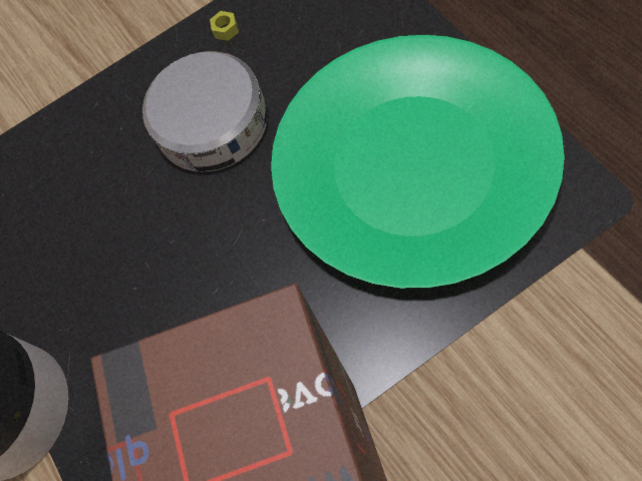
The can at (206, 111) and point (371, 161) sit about 11.9 centimetres from each other.
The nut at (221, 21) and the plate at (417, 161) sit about 20.3 centimetres from each other.
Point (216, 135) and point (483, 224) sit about 18.6 centimetres from each other.
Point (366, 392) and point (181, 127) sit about 21.7 centimetres from each other.
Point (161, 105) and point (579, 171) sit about 28.8 centimetres from each other.
